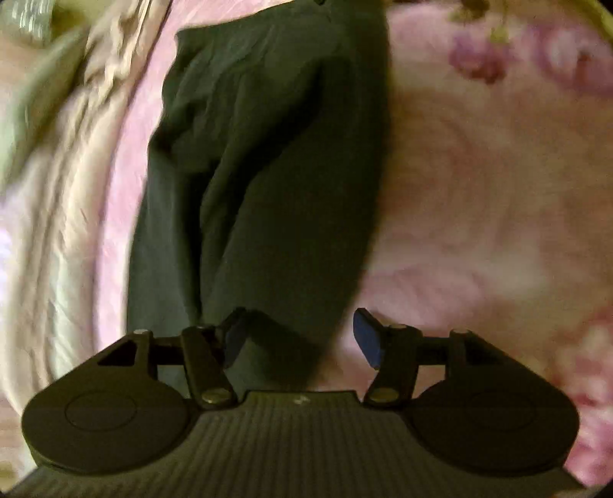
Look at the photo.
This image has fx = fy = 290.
i need the depth for the surface at [443, 133]
[cm] No need to be exact. -> 16 cm
Need depth of the pink floral bedspread at [478, 191] from the camera. [cm] No need to be exact. -> 14 cm
